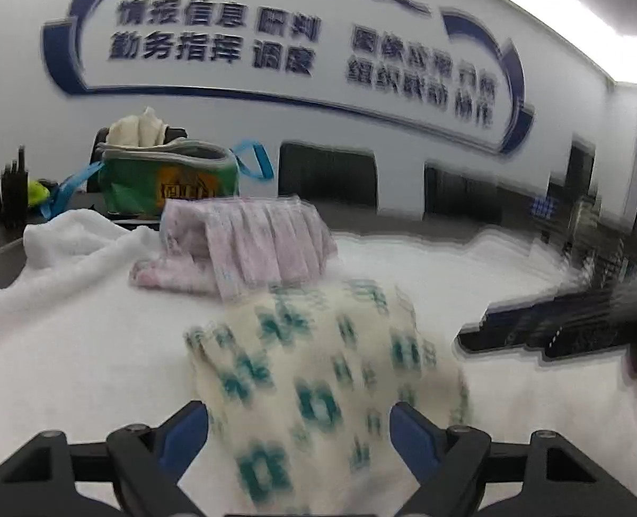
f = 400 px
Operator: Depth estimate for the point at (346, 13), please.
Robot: I'd estimate 8 feet.
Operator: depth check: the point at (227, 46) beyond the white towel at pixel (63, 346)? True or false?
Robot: true
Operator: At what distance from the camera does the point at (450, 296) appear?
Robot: Roughly 2 feet.
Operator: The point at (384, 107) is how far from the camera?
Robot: Close to 9 feet.
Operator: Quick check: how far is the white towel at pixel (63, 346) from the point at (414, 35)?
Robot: 10 feet
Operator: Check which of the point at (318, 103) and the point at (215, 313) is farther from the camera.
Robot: The point at (318, 103) lies farther out.
